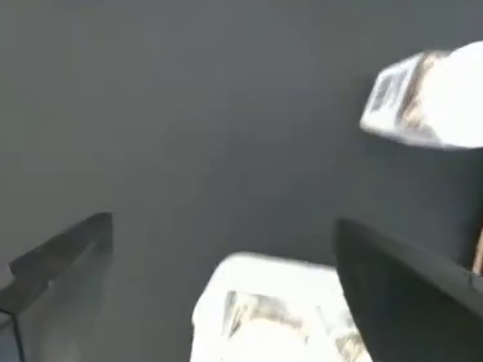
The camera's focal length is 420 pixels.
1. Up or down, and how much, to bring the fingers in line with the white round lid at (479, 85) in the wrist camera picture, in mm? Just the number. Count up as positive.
21
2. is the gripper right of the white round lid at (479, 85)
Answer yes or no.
No
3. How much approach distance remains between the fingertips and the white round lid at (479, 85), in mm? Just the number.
90
